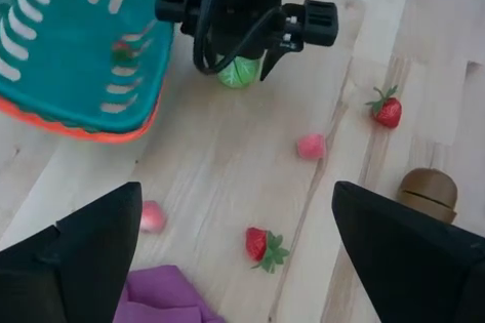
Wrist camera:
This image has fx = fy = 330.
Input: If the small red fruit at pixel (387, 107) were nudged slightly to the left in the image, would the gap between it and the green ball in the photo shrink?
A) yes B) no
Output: A
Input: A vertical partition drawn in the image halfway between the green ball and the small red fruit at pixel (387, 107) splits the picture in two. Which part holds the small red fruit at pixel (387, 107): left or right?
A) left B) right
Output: B
